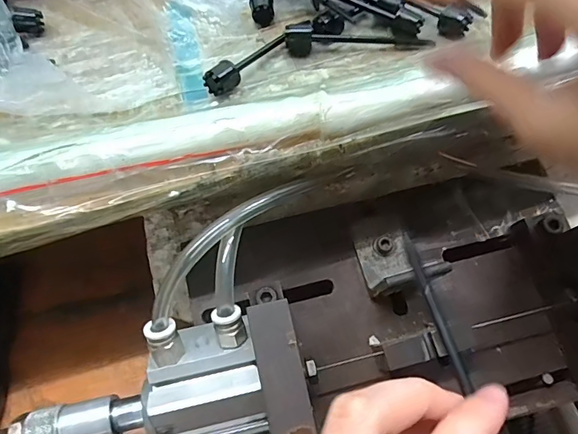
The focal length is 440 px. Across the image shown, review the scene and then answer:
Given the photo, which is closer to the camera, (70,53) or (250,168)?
(250,168)

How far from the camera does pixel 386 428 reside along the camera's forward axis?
0.419ft

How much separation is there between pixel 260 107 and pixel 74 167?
3.63 inches

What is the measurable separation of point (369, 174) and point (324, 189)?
0.03 metres

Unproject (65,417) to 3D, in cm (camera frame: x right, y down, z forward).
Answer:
(-10.9, 9.8, 21.5)

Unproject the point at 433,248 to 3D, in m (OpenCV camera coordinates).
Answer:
(0.093, 0.020, 0.283)

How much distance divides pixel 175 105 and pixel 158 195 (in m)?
0.06

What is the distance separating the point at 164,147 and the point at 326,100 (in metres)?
0.08

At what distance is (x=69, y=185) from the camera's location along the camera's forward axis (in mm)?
208

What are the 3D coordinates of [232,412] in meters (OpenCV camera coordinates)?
(-0.025, 0.086, 0.194)

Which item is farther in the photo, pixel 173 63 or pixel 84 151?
pixel 173 63

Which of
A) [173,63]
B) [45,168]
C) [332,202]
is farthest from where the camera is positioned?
[332,202]

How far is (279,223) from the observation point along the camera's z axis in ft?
0.99

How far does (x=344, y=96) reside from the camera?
0.21 m

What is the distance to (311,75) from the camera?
248mm

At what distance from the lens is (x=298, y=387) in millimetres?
191

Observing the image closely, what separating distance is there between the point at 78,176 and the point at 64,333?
16.4 cm

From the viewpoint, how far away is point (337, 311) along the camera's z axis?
0.883 ft

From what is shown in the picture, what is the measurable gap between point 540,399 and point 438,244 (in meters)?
0.11

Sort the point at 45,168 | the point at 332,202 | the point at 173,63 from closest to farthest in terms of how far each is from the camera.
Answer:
1. the point at 45,168
2. the point at 173,63
3. the point at 332,202

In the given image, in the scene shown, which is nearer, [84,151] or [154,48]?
[84,151]

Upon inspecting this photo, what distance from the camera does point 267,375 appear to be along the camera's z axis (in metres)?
0.19

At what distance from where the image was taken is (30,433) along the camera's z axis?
21.0 centimetres
